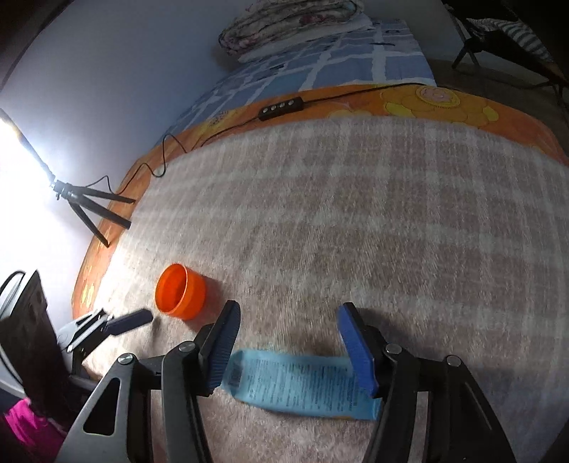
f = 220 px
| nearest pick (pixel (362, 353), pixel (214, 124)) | pixel (362, 353) |
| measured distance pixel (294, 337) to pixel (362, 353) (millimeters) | 60 |
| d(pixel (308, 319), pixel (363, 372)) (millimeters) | 61 |
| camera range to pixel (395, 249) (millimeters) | 124 |
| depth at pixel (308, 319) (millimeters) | 128 |
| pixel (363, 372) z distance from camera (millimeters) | 69 |
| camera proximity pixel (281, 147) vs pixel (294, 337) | pixel (294, 337) |
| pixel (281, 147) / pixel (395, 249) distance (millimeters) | 156 |
